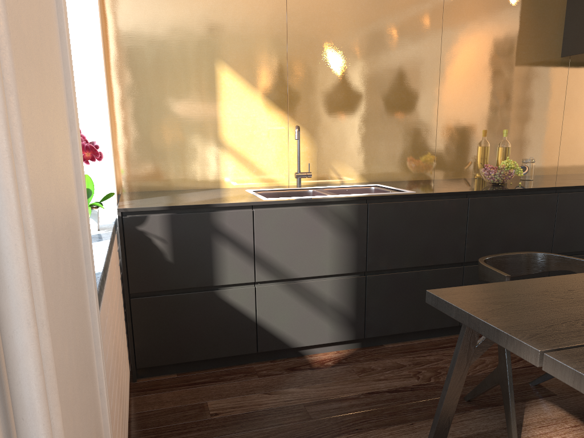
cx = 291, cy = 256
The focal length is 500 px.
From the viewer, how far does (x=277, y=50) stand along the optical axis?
10.1 feet

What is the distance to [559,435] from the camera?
6.80 feet

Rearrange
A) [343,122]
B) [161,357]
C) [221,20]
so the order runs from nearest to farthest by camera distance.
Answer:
[161,357], [221,20], [343,122]

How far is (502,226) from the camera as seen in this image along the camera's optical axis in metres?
2.99

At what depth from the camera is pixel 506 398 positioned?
6.57 ft

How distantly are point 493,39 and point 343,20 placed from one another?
111 cm

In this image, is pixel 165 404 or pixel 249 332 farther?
pixel 249 332

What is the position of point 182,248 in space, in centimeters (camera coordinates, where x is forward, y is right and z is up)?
(247, -54, 4)

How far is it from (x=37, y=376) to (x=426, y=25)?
3.47 metres

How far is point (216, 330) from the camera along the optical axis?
8.59 ft

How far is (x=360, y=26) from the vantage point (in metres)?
3.18

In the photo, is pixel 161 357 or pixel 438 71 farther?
pixel 438 71

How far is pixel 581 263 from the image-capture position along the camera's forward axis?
7.22ft

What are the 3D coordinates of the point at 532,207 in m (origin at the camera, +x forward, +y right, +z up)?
(3.02, 1.44, 0.30)

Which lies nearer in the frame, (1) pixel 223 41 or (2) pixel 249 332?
(2) pixel 249 332

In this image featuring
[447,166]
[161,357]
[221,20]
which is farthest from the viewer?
[447,166]

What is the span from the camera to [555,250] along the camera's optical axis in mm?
3143

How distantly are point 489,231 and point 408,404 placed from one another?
1.22 metres

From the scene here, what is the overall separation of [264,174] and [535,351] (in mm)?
2228

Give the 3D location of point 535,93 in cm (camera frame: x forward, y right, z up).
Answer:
(366, 177, 118)

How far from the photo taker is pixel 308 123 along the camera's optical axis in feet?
10.6

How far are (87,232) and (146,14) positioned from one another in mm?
2154

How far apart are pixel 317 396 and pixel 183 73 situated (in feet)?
6.47
